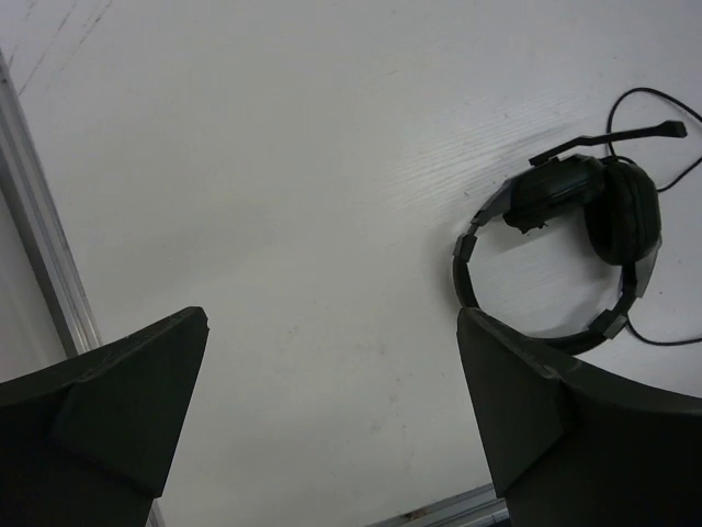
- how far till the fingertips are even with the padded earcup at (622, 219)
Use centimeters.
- 17.9cm
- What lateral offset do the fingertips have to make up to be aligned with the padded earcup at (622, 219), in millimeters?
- 235mm to the right
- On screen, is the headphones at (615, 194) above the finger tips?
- yes
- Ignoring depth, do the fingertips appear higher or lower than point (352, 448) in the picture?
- higher
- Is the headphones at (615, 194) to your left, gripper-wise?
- no
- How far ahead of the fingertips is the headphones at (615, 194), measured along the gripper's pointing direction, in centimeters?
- 19.4cm
